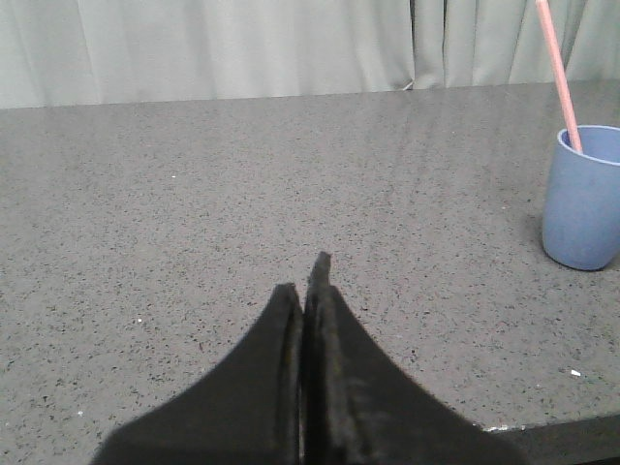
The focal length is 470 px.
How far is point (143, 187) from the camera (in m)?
0.542
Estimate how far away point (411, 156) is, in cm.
60.7
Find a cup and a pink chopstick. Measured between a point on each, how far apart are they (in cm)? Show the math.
Cup: at (582, 203), depth ≈ 37.7 cm
Pink chopstick: at (567, 118), depth ≈ 38.9 cm
Gap in the image plane ≈ 7.0 cm
Depth gap = 38.9 - 37.7 = 1.2 cm
Total distance = √(gap in the image plane² + depth gap²) = √(7.0² + 1.2²) = 7.1 cm
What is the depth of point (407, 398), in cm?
7.1
